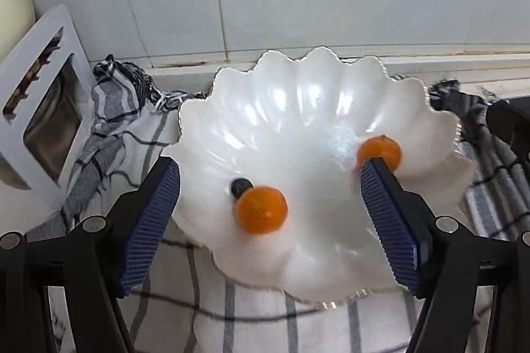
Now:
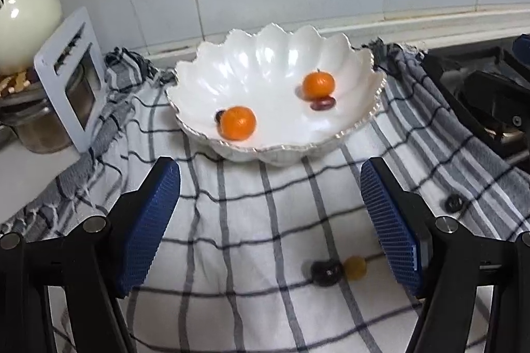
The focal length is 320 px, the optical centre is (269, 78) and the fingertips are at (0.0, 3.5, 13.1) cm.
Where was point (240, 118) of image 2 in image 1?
[265, 211]
